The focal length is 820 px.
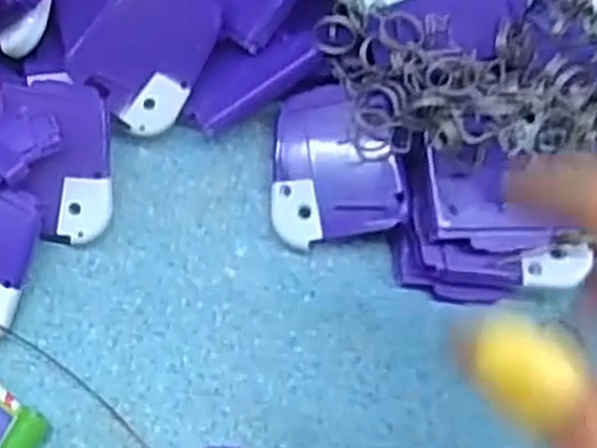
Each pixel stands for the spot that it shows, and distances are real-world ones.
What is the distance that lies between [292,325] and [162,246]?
2.37 inches

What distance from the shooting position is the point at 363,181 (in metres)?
0.334

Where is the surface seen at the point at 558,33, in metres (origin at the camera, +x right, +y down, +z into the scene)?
(0.091, -0.070, 0.323)

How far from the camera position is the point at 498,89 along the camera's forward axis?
1.049ft

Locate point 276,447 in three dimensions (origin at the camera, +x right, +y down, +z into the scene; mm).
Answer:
(-10, 83, 319)

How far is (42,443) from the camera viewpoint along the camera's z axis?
0.300 meters

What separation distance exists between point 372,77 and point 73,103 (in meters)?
0.117

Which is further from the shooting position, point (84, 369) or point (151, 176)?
point (151, 176)

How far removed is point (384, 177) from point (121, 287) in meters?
0.112

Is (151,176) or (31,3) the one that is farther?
(151,176)

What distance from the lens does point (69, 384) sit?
31.0 cm

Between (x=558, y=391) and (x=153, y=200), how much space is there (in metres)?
0.189

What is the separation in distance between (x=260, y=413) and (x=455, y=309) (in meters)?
0.088

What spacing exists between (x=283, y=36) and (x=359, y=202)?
0.241 ft

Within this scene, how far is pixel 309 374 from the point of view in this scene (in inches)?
13.04

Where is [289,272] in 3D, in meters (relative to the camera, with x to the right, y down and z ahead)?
(-0.005, 0.020, 0.342)

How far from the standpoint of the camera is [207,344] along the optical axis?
12.85 inches

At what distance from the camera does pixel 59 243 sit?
1.064 ft

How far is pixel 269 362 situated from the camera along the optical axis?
329 mm

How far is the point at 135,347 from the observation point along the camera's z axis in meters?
0.320
